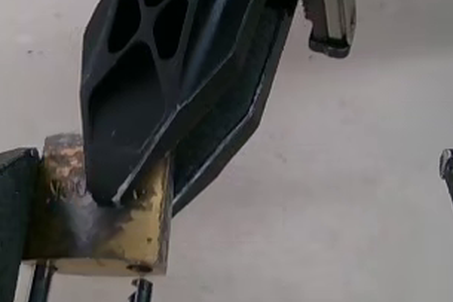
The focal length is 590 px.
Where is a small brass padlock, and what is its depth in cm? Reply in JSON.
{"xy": [79, 237], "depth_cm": 9.6}
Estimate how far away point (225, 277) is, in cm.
20.6
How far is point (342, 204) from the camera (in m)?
0.225
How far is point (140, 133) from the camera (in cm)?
9.4
